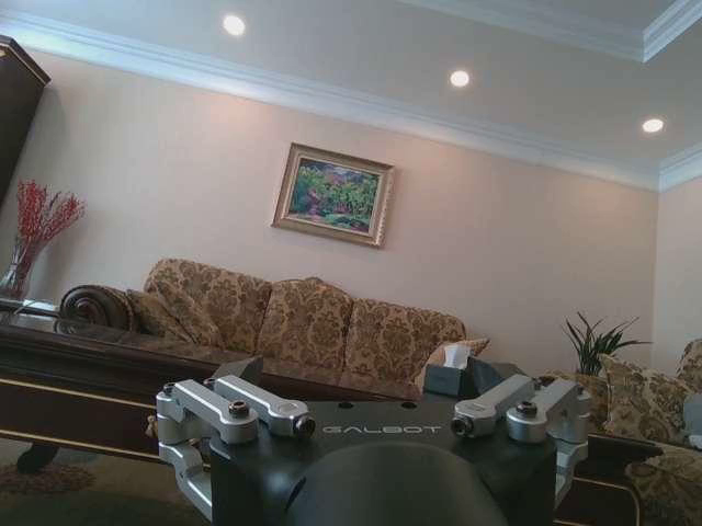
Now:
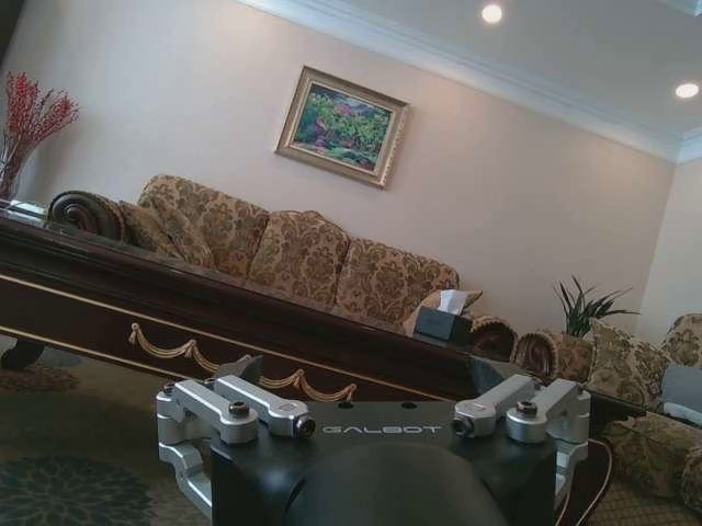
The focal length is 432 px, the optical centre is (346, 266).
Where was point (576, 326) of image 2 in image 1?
[590, 362]
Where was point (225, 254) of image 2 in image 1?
[232, 330]
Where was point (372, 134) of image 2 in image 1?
[363, 198]
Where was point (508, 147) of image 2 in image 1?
[494, 195]
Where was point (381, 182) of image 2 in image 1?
[376, 242]
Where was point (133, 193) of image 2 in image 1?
[139, 280]
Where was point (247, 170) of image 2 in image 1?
[247, 245]
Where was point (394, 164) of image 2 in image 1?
[387, 224]
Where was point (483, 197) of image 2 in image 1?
[477, 245]
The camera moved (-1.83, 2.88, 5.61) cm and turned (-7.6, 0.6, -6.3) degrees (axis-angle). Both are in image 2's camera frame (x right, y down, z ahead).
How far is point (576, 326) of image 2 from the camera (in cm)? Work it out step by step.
Same point in image 1: (590, 362)
Lens distortion: small
Corrected for the turn = (590, 362) rotated by (7.6, -0.6, 6.3) degrees = (570, 328)
Parallax in x = 570 - 576 = -6 px, too small to triangulate
Depth ≈ 295.9 cm
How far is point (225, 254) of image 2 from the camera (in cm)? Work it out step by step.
Same point in image 1: (232, 330)
Lens distortion: small
Corrected for the turn = (232, 330) rotated by (7.6, -0.6, 6.3) degrees = (225, 259)
Parallax in y = 259 - 254 = 5 px, too small to triangulate
Depth ≈ 255.6 cm
